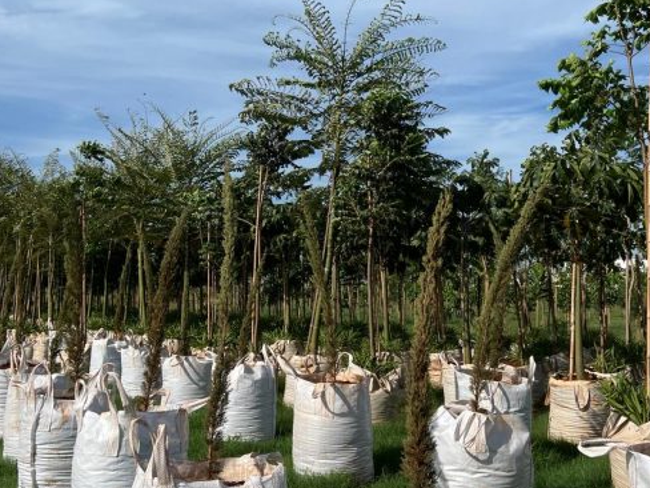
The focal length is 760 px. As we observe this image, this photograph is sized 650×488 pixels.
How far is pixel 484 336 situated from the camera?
11.9 feet

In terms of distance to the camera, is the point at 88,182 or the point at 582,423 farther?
the point at 88,182

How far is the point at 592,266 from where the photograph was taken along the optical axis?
1149 cm

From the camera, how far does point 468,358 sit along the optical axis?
971 cm

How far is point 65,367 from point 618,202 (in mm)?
5603

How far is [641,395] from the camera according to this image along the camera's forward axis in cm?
558

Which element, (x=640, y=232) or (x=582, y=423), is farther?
(x=640, y=232)

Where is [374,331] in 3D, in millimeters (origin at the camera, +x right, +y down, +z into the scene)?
(733, 1275, 11046)

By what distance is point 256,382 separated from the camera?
6871 mm

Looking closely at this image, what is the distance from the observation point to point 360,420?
5559mm

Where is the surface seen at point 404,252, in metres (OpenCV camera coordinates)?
(1.30, 0.14, 12.35)

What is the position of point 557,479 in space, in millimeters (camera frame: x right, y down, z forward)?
(1701, 1720, 5450)

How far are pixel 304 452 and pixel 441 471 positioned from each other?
1534 mm

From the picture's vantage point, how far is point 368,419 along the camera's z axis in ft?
18.5

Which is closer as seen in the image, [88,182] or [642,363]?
[642,363]

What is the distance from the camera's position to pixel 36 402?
532 centimetres

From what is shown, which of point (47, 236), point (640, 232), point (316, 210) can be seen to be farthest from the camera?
point (47, 236)

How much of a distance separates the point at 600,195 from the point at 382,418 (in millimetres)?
3139

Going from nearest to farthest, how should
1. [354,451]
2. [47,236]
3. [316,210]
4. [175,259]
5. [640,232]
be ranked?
[175,259]
[354,451]
[640,232]
[316,210]
[47,236]

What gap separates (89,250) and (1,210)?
2.59 m

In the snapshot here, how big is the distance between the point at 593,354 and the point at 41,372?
311 inches

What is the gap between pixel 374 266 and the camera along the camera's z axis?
13.3m

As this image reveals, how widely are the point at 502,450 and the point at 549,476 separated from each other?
1521mm
